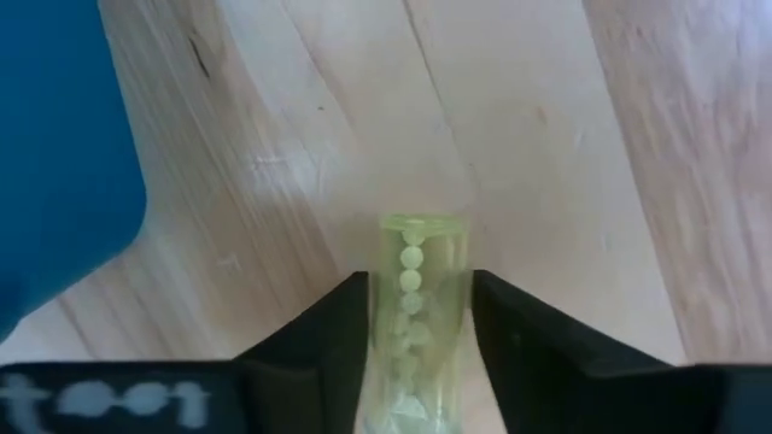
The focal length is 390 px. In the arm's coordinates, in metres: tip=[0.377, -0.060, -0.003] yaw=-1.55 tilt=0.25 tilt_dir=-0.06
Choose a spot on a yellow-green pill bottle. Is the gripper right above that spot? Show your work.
Yellow-green pill bottle: pixel (415, 320)
Where the gripper would land: (425, 289)
Error right in the image ≈ -0.002 m
Error up in the image ≈ -0.008 m
Image right, in the arm's axes = (cos(yaw), sin(yaw)) = (cos(-1.55), sin(-1.55)) = (0.021, -1.000)
Image up, in the arm's axes = (-sin(yaw), cos(yaw)) = (1.000, 0.021)
Move = error right · image right + error up · image up = -0.002 · (0.021, -1.000) + (-0.008) · (1.000, 0.021) = (-0.008, 0.002) m
Target = tip + move = (0.377, -0.060) + (-0.008, 0.002) = (0.369, -0.058) m
Distance to move = √((-0.008)² + 0.002²) = 0.008 m
Lined up (within 0.02 m)? 0.008 < 0.02, so yes
